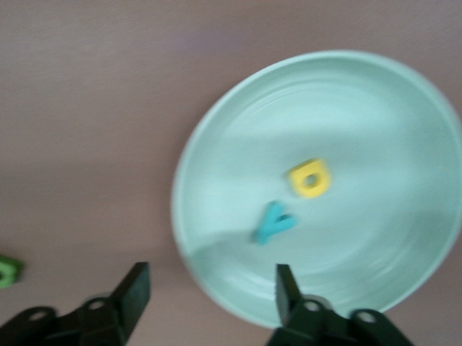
distance, fingertips to the green plate seen at (366, 241) (m):
0.129
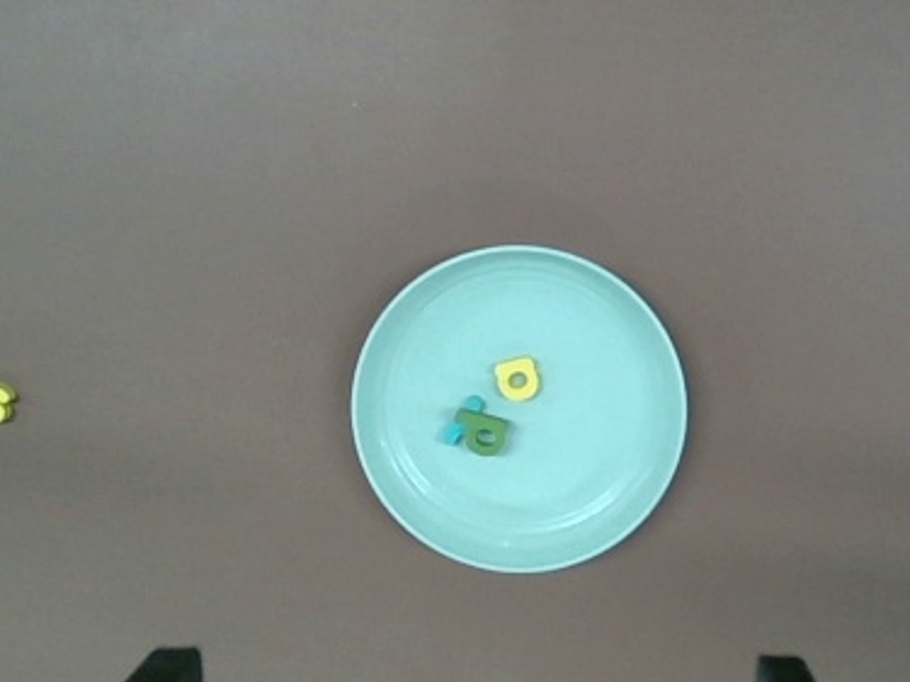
distance, fingertips to the blue plate seen at (583, 464) (m):
0.419
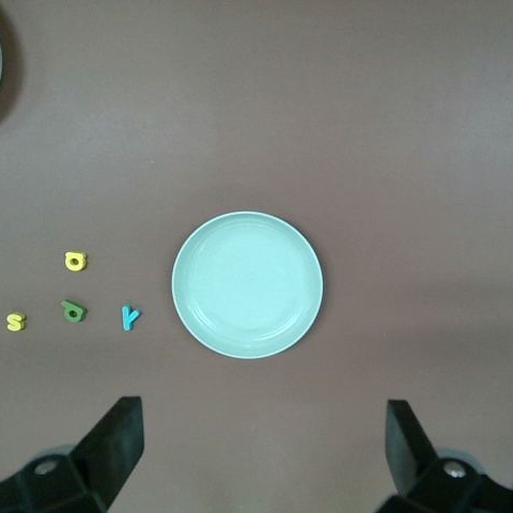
distance, fingertips to the blue plate seen at (246, 277) (m):
0.406
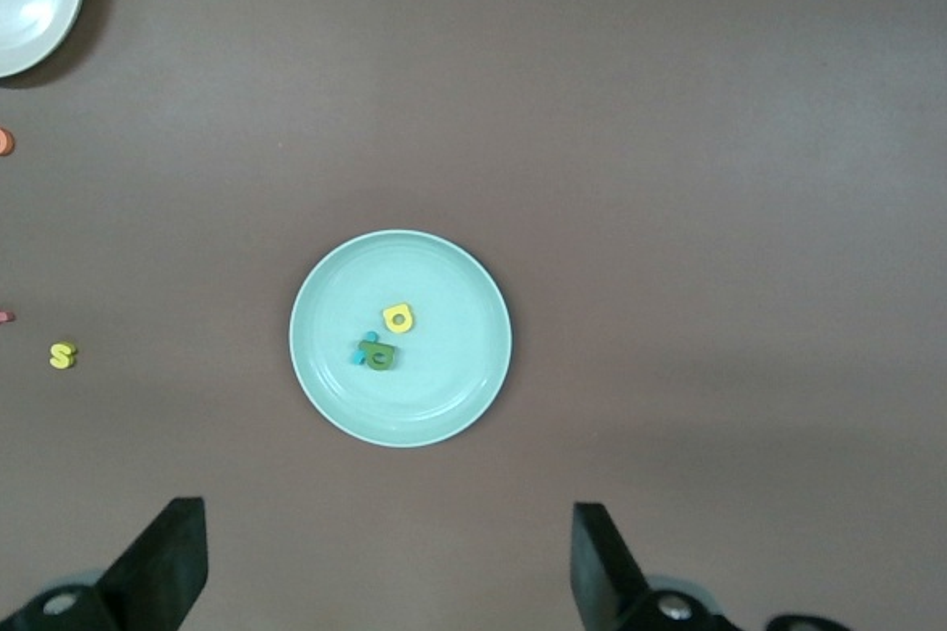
distance, fingertips to the blue plate seen at (448, 371) (m):
0.416
